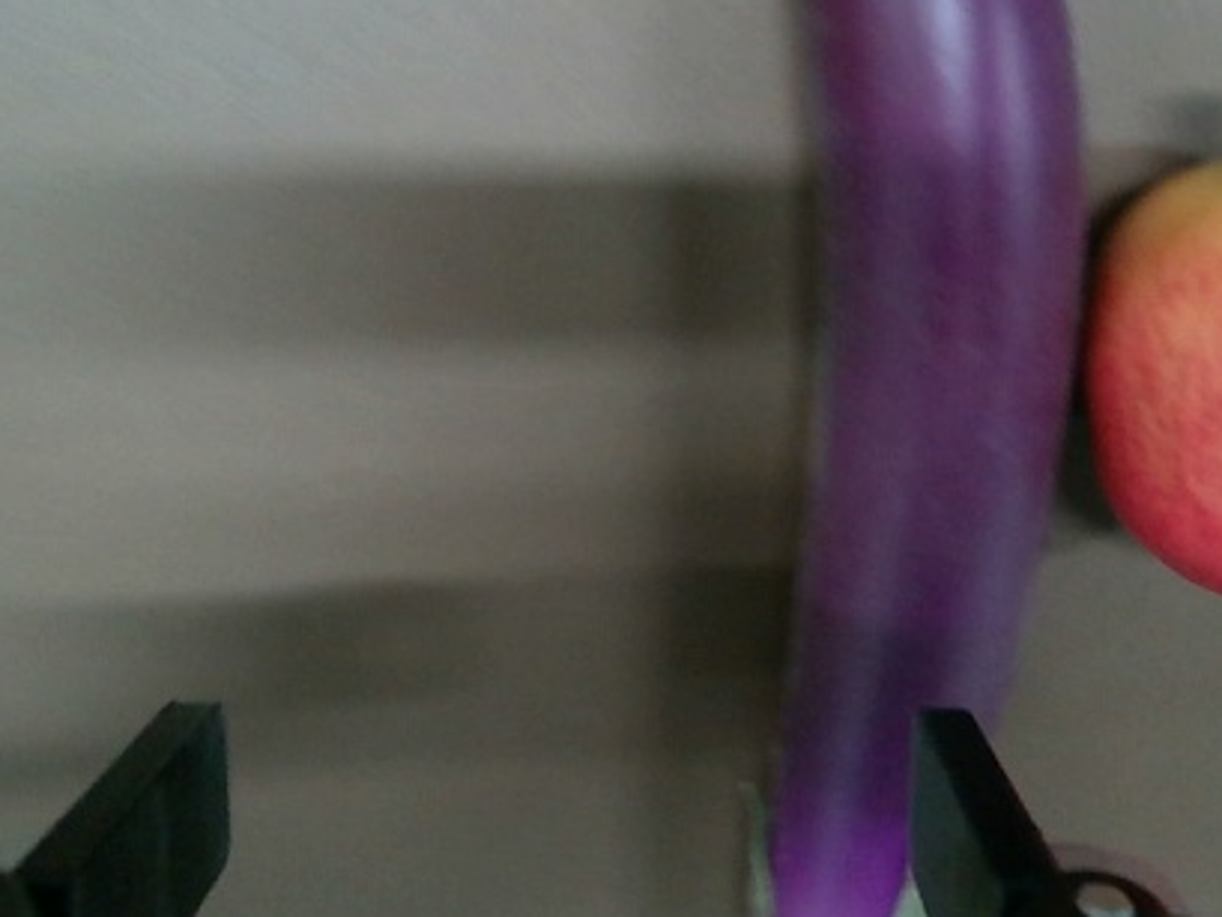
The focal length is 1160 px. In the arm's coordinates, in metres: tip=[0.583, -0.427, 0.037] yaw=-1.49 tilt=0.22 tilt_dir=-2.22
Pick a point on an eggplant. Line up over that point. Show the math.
Eggplant: pixel (936, 404)
Going straight down, the gripper lands at: (546, 586)
Error right in the image ≈ 0.055 m
Error up in the image ≈ 0.043 m
Image right, in the arm's axes = (cos(yaw), sin(yaw)) = (cos(-1.49), sin(-1.49)) = (0.081, -0.997)
Image up, in the arm's axes = (-sin(yaw), cos(yaw)) = (0.997, 0.081)
Move = error right × image right + error up × image up = 0.055 × (0.081, -0.997) + 0.043 × (0.997, 0.081) = (0.047, -0.051) m
Target = tip + move = (0.583, -0.427) + (0.047, -0.051) = (0.630, -0.478) m
Distance to move = √(0.047² + (-0.051)²) = 0.069 m
Lined up before moving (within 0.02 m)? 0.069 ≥ 0.02, so no
